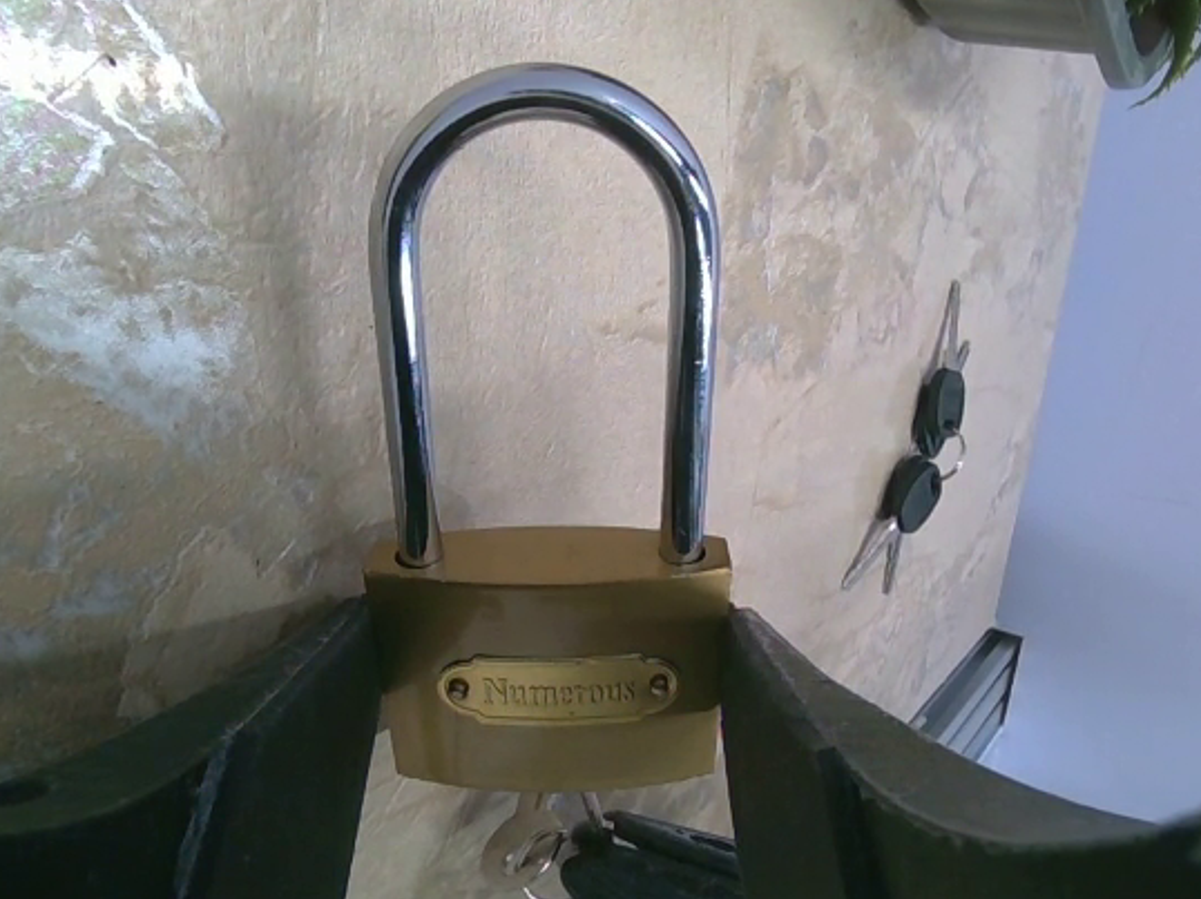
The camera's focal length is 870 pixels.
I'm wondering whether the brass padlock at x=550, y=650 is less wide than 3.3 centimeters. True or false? false
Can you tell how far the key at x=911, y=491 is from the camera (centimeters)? ~34.4 centimeters
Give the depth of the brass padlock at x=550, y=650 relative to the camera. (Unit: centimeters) ~13.6 centimeters
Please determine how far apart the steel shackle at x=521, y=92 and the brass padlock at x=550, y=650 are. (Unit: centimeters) ~8.0 centimeters
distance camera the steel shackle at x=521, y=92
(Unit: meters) ~0.099 meters
